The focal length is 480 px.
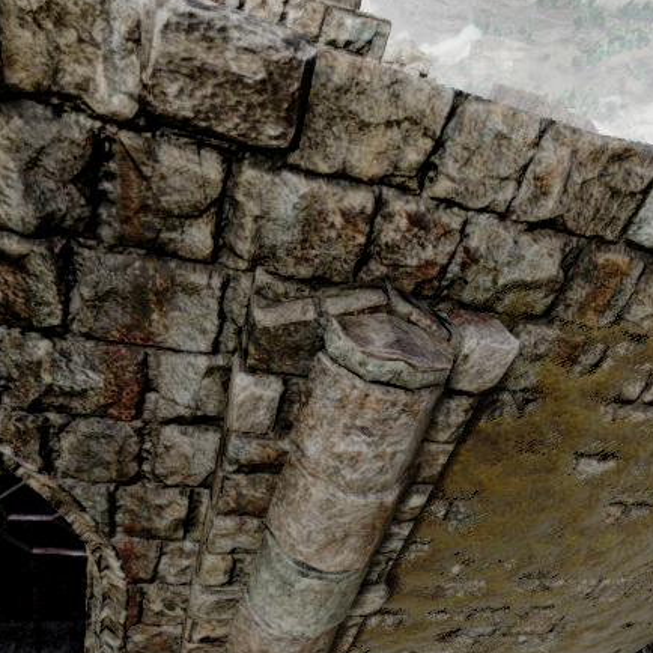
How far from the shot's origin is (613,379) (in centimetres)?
304

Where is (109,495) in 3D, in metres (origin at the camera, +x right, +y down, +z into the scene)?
(-1.26, 0.98, 2.68)

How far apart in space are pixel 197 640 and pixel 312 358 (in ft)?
7.85

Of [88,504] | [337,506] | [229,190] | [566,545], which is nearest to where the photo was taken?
[229,190]

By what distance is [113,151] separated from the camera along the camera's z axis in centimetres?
185

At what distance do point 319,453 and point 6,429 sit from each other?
5.18 ft

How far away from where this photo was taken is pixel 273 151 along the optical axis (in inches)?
76.9

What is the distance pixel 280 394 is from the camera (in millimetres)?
2261

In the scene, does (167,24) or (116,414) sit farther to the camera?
(116,414)

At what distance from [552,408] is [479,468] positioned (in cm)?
61

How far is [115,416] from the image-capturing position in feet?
7.97

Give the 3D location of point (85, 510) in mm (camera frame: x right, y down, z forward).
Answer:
(-1403, 1071, 2684)

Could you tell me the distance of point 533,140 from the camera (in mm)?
2182

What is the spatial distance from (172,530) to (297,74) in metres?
2.62

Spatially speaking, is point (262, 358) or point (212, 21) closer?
point (212, 21)

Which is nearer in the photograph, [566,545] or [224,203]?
[224,203]

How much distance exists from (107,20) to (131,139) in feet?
1.21

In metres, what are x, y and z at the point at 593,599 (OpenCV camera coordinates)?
(2.59, 2.66, 4.61)

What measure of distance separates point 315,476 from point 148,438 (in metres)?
0.95

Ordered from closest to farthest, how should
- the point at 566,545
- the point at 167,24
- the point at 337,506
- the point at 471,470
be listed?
the point at 167,24 → the point at 337,506 → the point at 471,470 → the point at 566,545

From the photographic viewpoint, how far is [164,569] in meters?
3.10

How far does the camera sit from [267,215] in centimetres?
209

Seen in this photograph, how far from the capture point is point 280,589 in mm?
2670
